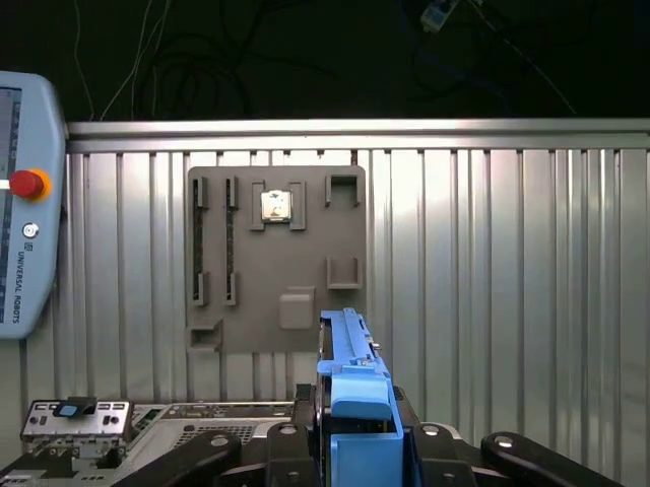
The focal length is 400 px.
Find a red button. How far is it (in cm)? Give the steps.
Location: (25, 183)
Edges: (26, 170), (26, 198)
Span in the image = 198 - 170 = 28 px
Actual span ≈ 2.9 cm
Depth = focal length × actual span / span in the image = 400 × 2.9 / 28 = 41.4 cm
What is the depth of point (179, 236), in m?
0.478
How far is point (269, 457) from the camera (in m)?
0.095
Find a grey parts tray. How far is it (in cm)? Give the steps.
Location: (276, 235)
Edges: (275, 168), (277, 351)
Span in the image = √((277 - 275)² + (351 - 168)²) = 183 px
Actual span ≈ 21.5 cm
Depth = focal length × actual span / span in the image = 400 × 21.5 / 183 = 47.0 cm
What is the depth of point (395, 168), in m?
0.480
